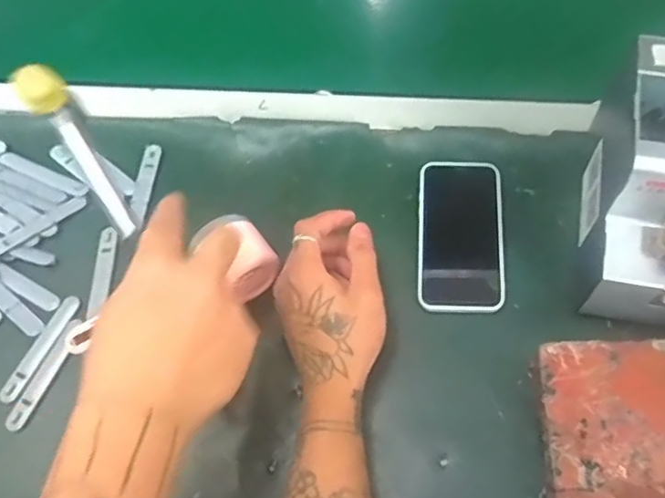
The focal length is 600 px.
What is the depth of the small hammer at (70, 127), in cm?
38.2
